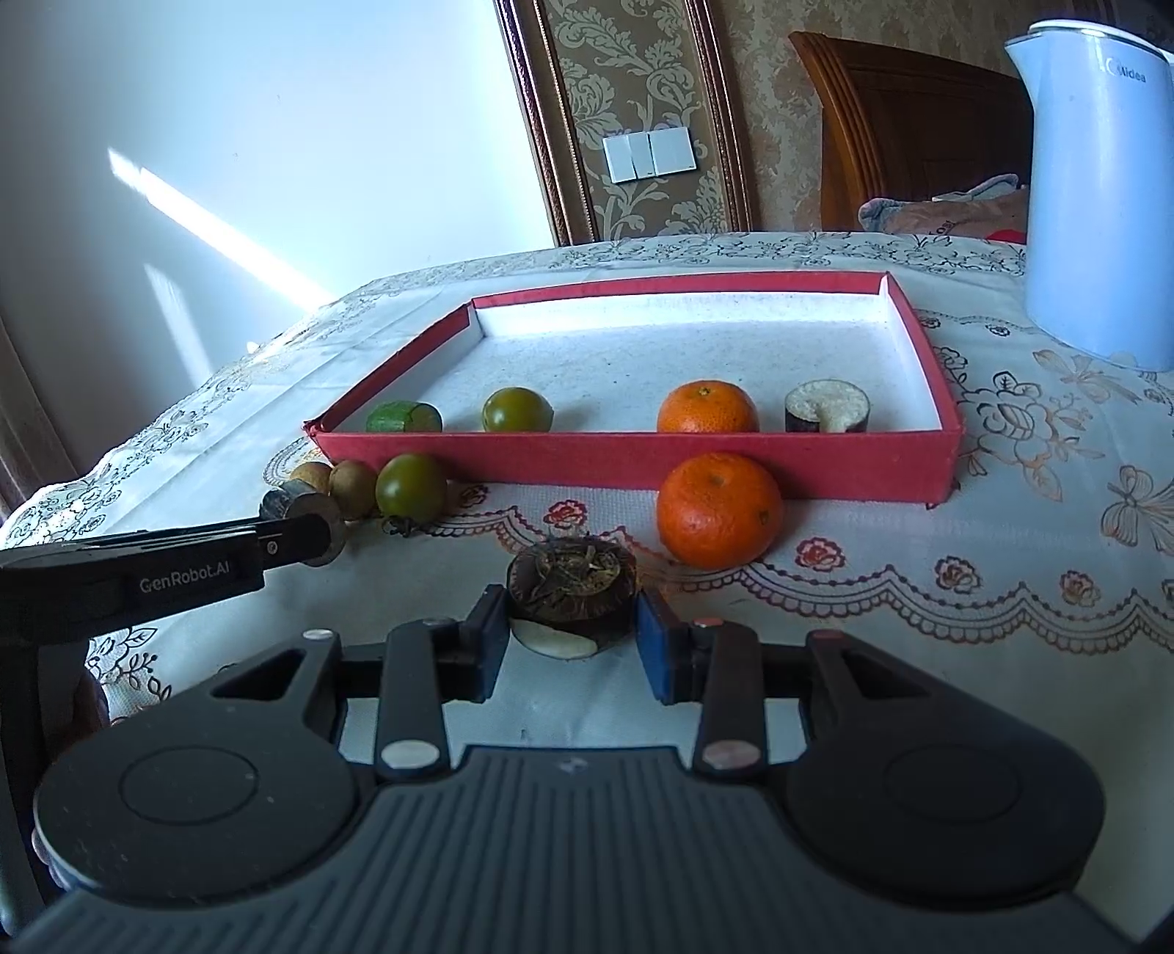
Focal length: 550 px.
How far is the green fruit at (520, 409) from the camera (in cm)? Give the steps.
Real span ≈ 3.4 cm
Edge pixels: (483, 409), (552, 409)
Apparent span = 552 - 483 = 69 px
Depth = focal length * real span / apparent span = 550 * 3.4 / 69 = 27.1 cm
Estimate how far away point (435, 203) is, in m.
0.908
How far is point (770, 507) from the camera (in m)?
0.175
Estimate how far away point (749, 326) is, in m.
0.339
